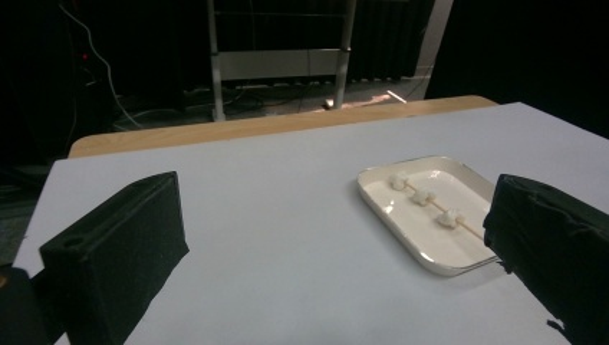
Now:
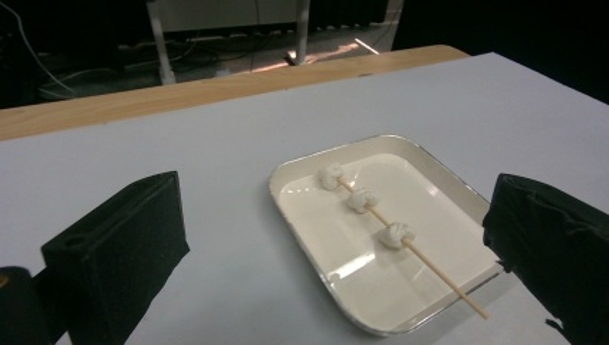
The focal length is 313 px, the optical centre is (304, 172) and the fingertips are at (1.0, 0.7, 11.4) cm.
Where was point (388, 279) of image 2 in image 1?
[446, 246]
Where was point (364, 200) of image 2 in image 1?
[426, 195]
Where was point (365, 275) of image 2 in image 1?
[430, 241]
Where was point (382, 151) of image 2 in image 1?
[435, 167]
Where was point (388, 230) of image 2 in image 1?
[445, 213]
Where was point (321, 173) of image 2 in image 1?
[392, 178]
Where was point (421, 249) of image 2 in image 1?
[471, 226]
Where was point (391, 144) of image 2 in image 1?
[441, 163]
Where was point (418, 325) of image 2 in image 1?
[468, 270]
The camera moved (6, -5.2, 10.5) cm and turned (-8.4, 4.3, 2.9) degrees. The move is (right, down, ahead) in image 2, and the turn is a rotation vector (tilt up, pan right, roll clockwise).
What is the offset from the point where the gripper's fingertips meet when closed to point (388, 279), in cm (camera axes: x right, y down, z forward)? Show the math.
Same point in image 1: (446, 246)
Lens distortion: small
With the camera's turn undone = (446, 246) rotated by (8.4, -4.3, -2.9) degrees = (418, 191)
Shift in y = 191 - 279 = -88 px
Pixels from centre = 191 - 172 = 19 px
Depth = (focal length * move down - pixels from centre * move ahead) / shift = (313 * (-5.2) - 19 * 10.5) / (-88) = (-1627.6 - 199.5) / (-88) = -1827.1 / (-88) = 20.8 cm
Right of the camera = (x - centre x) * depth / focal length = (388 - 304) * 20.8 / 313 = 5.6 cm
Down from the camera = (y - centre y) * depth / focal length = (279 - 172) * 20.8 / 313 = 7.1 cm
Offset = (right, down, depth) - fingertips = (5.6, 7.1, 20.8) - (1.0, 0.7, 11.4) = (4.6, 6.4, 9.4) cm
Would closing now pinch that exact spot? no
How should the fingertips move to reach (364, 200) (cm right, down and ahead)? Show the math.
Same point in image 1: (426, 195)
Lens distortion: small
With the camera's turn undone = (426, 195) rotated by (8.4, -4.3, -2.9) degrees = (400, 144)
Shift in y = 144 - 200 = -56 px
Pixels from centre = 144 - 172 = -28 px
Depth = (focal length * move down - pixels from centre * move ahead) / shift = (313 * (-5.2) - (-28) * 10.5) / (-56) = (-1627.6 - (-294)) / (-56) = -1333.6 / (-56) = 23.8 cm
Right of the camera = (x - centre x) * depth / focal length = (364 - 304) * 23.8 / 313 = 4.6 cm
Down from the camera = (y - centre y) * depth / focal length = (200 - 172) * 23.8 / 313 = 2.1 cm
Offset = (right, down, depth) - fingertips = (4.6, 2.1, 23.8) - (1.0, 0.7, 11.4) = (3.6, 1.4, 12.4) cm
Would closing now pinch that exact spot? no
